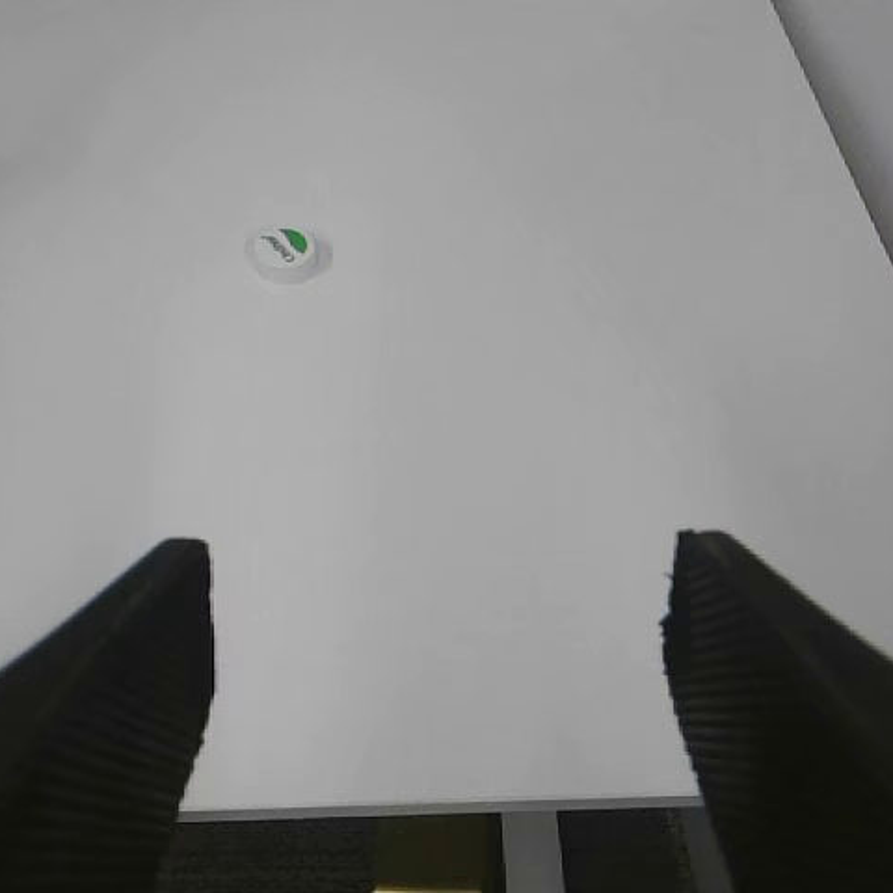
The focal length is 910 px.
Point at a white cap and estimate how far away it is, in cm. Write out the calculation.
Pixel: (285, 255)
Edge pixels: (246, 254), (319, 254)
Size in the image = 319 - 246 = 73 px
True size ≈ 3.6 cm
Depth = focal length * true size / size in the image = 910 * 3.6 / 73 = 44.9 cm
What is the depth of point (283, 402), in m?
0.417
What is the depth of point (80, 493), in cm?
37.9
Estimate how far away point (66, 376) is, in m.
0.412
